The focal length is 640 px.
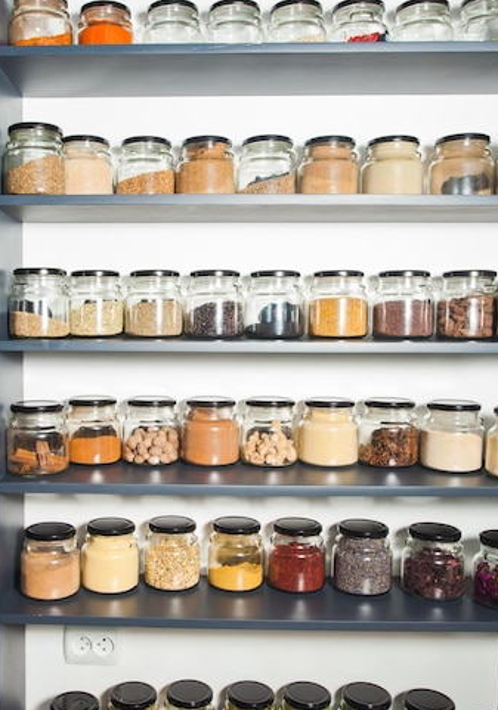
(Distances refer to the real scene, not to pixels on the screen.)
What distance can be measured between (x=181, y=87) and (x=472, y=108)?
28.9 inches

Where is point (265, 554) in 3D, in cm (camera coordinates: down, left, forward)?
(52, -4, 170)

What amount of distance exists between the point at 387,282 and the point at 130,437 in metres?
0.70

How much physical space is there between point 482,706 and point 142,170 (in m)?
1.63

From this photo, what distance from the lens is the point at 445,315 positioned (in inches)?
58.7

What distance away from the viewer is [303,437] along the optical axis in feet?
5.03

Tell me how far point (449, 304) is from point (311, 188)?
0.41 meters

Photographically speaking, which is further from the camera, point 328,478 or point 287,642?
point 287,642

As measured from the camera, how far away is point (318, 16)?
4.91ft

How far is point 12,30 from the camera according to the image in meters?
1.44

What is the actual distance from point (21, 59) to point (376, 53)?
2.48 ft

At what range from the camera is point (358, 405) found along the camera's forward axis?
1.67 m

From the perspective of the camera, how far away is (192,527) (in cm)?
152

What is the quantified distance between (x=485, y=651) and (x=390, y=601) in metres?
0.41

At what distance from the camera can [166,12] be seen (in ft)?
4.83

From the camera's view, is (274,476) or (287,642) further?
(287,642)

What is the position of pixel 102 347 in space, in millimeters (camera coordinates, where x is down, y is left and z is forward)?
(-16, 313, 1367)

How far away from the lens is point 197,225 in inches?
64.6

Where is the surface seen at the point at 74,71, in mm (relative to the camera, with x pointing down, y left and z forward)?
(-643, 395, 1440)

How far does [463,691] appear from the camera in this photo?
1.74 meters
